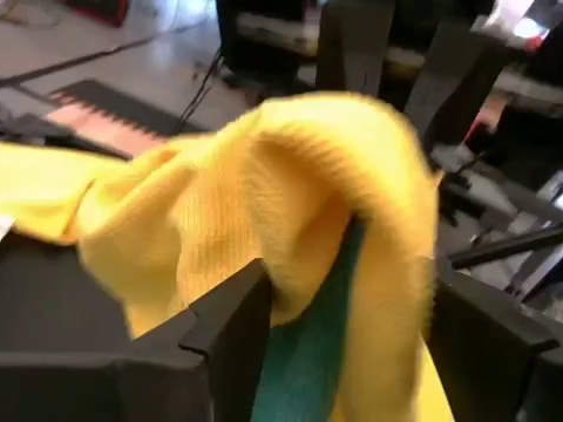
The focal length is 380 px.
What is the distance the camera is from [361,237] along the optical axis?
3.50 inches

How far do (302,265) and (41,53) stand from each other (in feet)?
10.827

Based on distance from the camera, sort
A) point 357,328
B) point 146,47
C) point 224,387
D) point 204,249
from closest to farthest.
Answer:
point 224,387
point 357,328
point 204,249
point 146,47

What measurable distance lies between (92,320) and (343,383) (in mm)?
295

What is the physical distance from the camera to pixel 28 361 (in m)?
0.037

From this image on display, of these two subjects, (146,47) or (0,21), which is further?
(146,47)

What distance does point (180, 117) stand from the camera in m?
2.733

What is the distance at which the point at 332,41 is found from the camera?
159 mm

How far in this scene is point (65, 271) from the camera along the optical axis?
359mm

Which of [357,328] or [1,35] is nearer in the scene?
[357,328]

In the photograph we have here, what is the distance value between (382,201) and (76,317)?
1.069ft

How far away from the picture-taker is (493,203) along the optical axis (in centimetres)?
86.1

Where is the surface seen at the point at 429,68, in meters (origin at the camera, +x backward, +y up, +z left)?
(-0.146, 0.056, -0.058)

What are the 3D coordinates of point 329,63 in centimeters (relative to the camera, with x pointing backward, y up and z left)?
(-16.2, 6.3, -2.1)

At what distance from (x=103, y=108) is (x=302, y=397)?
103.85 inches

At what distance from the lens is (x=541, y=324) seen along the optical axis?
64 millimetres

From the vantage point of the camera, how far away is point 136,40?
372.2 cm

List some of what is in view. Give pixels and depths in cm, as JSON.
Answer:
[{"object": "yellow hump", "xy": [313, 176], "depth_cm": 9.0}]
